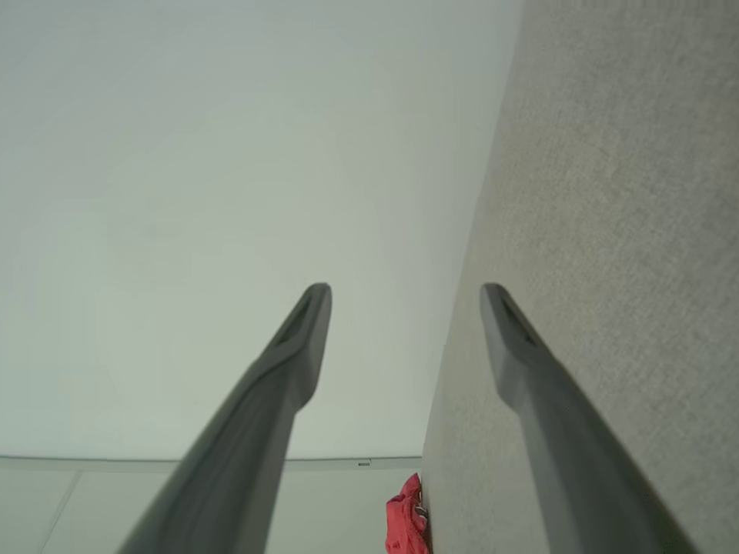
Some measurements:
Q1. Checking: how far is the point at (456, 408) from my camera right now?
A1. 40.7 cm

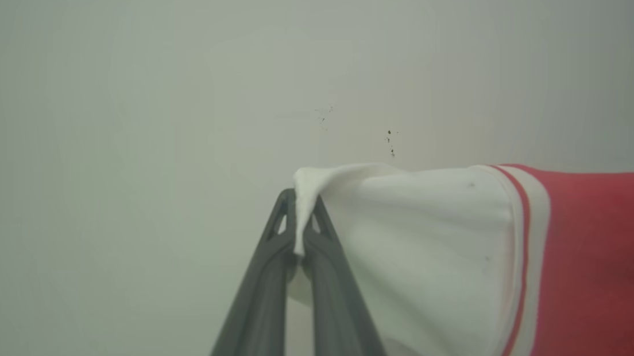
Q2. Checking: how far is the point at (151, 234) from my camera right now?
A2. 34.9 cm

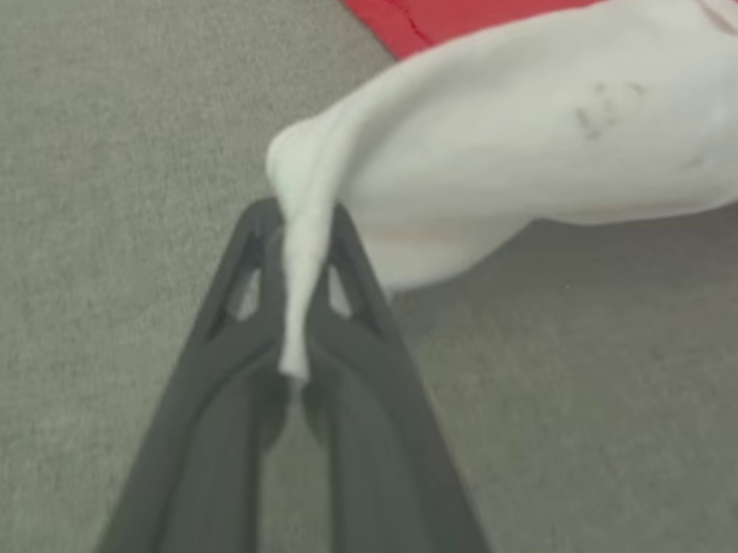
Q3. Checking: how far is the point at (510, 327) from my camera right now?
A3. 18.4 cm

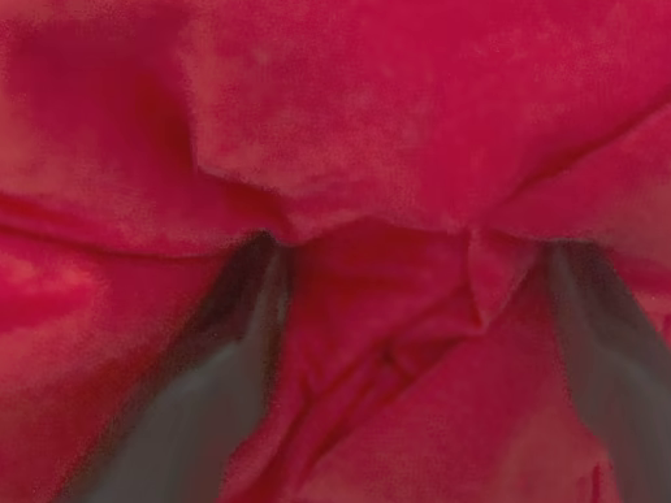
Q4. Checking: how far is the point at (228, 354) from my camera right now?
A4. 8.3 cm

